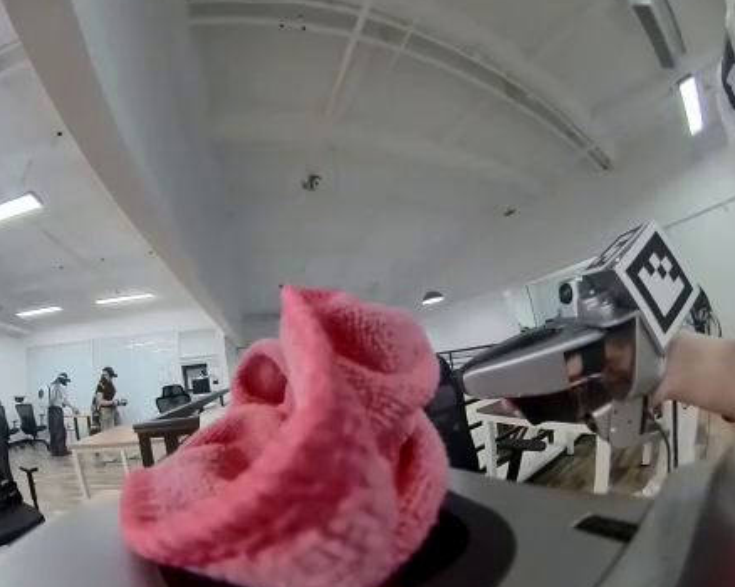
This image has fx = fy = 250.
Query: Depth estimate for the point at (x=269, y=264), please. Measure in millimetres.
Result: About 4688 millimetres.
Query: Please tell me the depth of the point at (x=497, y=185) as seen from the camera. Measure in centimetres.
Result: It's about 373.5 centimetres away.
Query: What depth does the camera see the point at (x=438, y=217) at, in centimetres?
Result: Close to 435.6 centimetres.
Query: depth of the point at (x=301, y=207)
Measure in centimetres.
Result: Roughly 348.3 centimetres.
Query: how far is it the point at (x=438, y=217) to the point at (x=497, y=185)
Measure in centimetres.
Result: 107.6 centimetres or so.
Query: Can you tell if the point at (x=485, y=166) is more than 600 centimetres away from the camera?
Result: no
